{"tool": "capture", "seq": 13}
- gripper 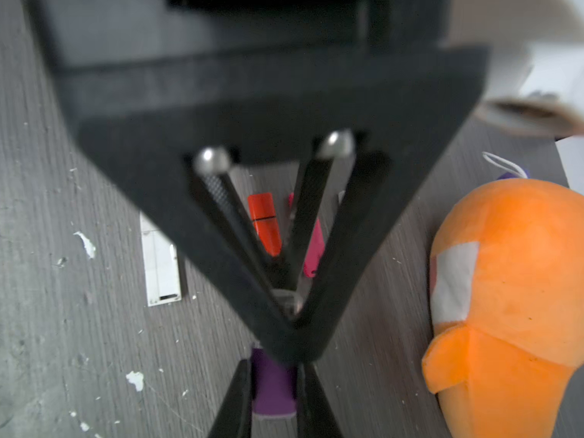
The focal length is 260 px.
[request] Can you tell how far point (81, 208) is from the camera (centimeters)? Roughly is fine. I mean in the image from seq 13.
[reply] 14 cm
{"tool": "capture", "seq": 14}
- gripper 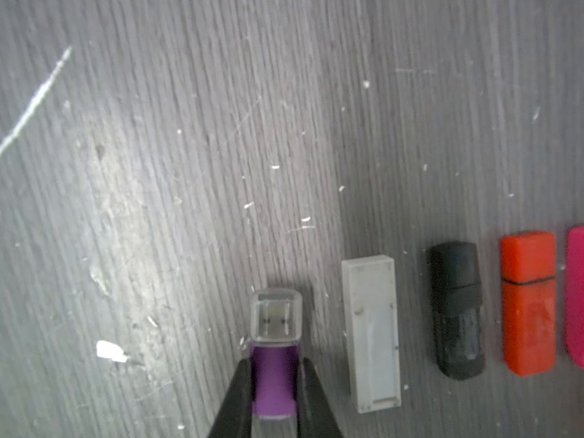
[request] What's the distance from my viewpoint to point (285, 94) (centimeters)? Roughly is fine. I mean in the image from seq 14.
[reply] 9 cm
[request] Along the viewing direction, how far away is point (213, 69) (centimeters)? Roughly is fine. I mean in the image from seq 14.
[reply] 9 cm
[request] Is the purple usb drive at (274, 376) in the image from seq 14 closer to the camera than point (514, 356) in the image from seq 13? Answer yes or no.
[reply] yes
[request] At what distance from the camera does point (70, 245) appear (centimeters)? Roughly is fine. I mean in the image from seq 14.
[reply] 8 cm
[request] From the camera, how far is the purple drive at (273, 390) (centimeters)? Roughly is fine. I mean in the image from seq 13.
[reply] 9 cm
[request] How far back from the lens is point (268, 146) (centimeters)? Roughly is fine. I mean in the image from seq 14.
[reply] 9 cm
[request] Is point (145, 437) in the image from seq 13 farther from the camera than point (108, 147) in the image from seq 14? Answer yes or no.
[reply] yes
